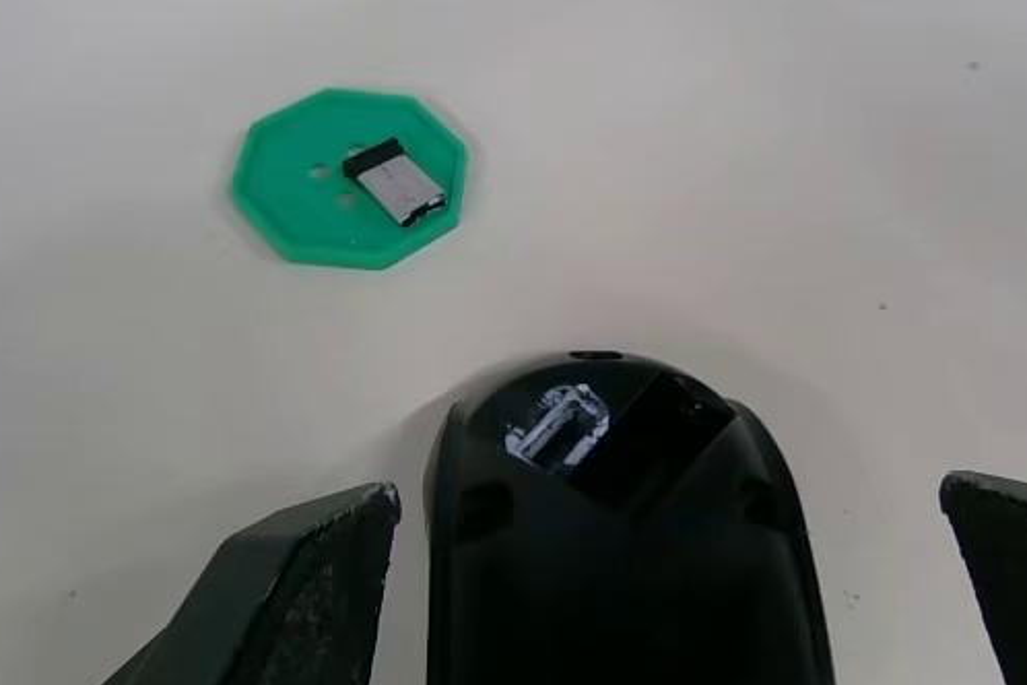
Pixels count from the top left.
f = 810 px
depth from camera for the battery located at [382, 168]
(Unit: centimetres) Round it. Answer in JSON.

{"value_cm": 17}

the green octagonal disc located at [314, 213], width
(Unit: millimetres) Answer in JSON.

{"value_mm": 48}

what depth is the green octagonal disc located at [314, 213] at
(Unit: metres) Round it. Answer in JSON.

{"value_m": 0.17}

